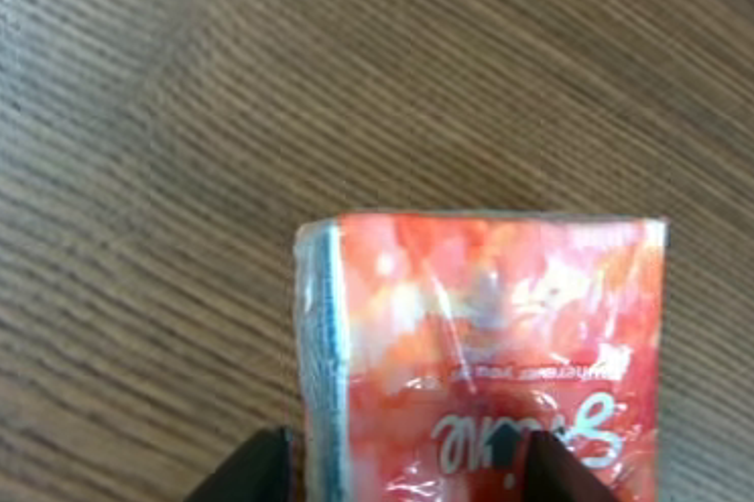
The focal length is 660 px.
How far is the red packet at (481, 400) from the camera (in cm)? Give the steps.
Physical size ≈ 5.0 cm
Edge pixels: (307, 400), (653, 400)
Size in pixels = 653 - 307 = 346 px
Distance from the camera = focal length · physical size / size in pixels = 660 · 5.0 / 346 = 9.5 cm
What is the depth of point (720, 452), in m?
0.131
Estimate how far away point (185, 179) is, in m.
0.107
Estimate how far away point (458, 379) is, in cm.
8.7
